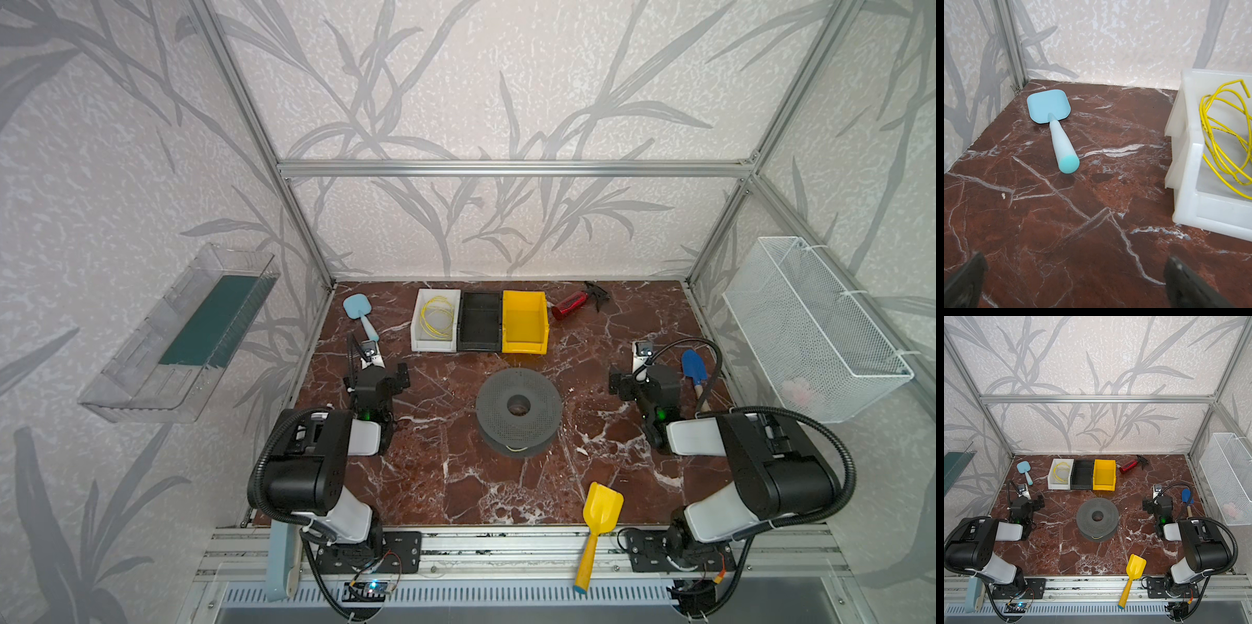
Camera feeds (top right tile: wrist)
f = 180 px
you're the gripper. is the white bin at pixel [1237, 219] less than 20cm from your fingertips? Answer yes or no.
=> yes
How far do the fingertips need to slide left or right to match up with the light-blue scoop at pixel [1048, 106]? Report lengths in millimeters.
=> left: 40mm
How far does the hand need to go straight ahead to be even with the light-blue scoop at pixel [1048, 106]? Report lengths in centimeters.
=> approximately 26.4cm
